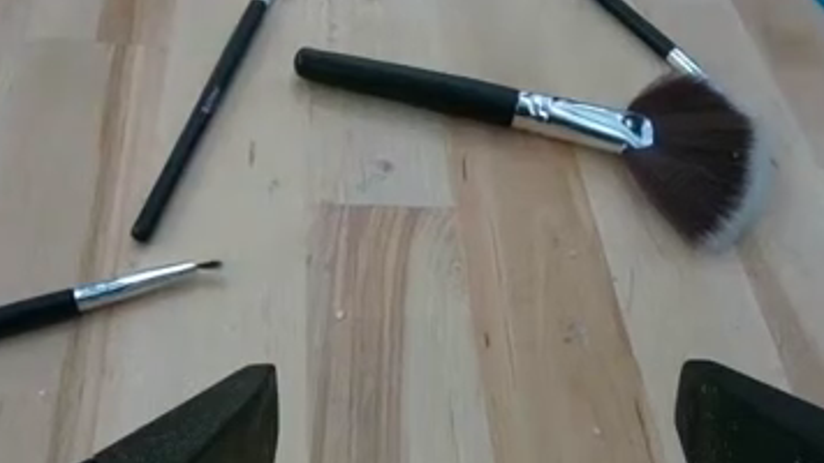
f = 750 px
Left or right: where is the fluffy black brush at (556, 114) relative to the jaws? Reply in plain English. Right for the fluffy black brush at (556, 114).
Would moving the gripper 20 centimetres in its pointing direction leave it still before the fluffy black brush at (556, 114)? no
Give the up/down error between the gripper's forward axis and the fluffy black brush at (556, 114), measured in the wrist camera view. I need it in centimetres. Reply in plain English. A correction of 1.9 centimetres up.
